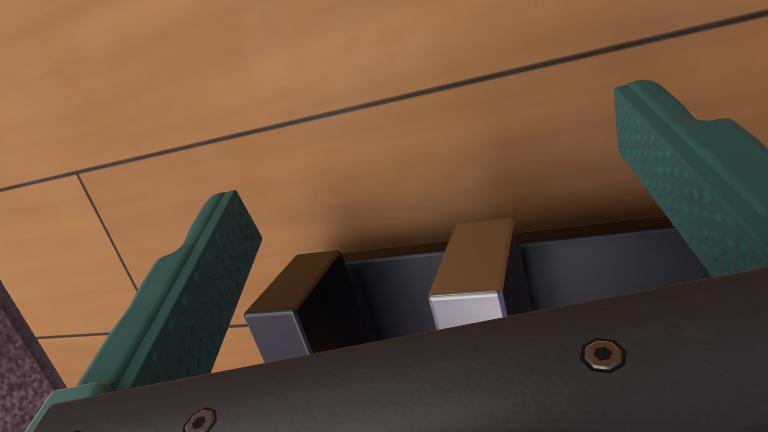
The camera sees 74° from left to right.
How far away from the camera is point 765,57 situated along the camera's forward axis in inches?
7.48

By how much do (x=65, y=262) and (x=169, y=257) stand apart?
281mm

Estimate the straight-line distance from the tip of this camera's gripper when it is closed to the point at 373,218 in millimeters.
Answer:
119

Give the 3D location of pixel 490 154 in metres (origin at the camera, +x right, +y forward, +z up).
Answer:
(0.049, 0.236, 0.028)

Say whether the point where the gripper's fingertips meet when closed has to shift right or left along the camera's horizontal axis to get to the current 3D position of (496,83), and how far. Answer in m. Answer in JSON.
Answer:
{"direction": "right", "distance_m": 0.038}

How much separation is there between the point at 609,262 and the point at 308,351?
131 mm

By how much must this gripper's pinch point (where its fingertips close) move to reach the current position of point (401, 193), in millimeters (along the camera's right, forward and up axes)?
(-2, 106, -2)

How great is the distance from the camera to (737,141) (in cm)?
10.0

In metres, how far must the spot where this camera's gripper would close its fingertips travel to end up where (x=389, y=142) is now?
0.10

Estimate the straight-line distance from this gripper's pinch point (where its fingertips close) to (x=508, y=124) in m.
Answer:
0.09

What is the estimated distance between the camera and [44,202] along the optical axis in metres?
0.34

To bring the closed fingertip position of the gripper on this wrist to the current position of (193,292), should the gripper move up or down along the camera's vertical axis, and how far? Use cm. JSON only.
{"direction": "down", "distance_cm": 3.2}

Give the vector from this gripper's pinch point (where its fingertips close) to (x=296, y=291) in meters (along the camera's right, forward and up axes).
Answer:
(-0.046, 0.057, -0.044)

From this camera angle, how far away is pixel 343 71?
24.0 cm

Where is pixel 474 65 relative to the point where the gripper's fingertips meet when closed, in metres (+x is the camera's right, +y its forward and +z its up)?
(0.029, 0.070, 0.052)

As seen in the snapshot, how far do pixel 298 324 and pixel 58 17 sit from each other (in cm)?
21.8

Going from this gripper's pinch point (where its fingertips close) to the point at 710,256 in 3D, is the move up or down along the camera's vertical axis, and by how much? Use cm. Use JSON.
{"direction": "down", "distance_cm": 2.1}

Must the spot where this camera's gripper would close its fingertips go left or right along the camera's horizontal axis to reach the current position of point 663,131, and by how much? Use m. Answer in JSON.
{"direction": "right", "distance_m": 0.050}

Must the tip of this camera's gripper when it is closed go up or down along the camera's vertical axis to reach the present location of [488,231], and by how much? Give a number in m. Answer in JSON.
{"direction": "down", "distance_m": 0.019}

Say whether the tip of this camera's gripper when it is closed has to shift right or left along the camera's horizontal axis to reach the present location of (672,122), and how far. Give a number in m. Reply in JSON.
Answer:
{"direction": "right", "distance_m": 0.053}
